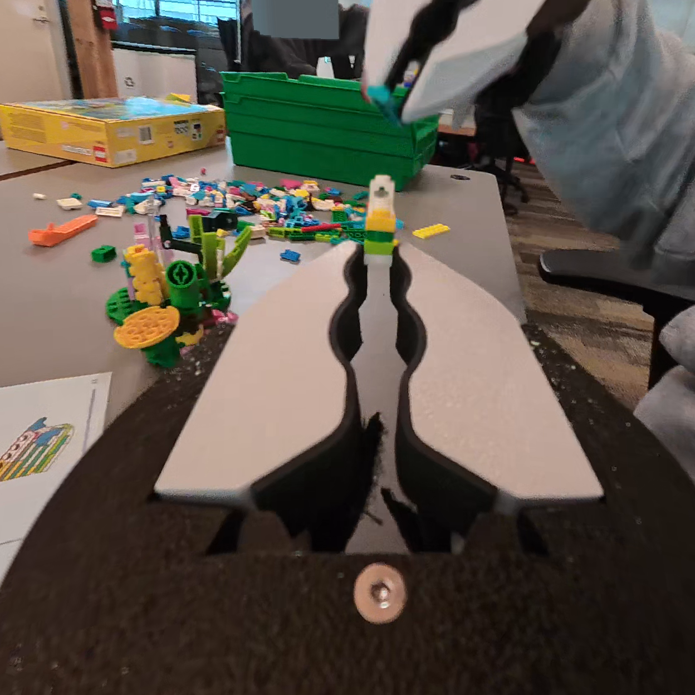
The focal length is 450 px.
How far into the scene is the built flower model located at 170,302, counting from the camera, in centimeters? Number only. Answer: 26.6
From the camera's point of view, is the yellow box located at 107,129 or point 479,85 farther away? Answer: yellow box located at 107,129
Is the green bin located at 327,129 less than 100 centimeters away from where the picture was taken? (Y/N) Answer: Y
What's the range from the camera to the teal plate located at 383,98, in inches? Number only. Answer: 5.9
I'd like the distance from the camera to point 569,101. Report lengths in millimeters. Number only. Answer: 265
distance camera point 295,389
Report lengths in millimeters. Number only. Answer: 82
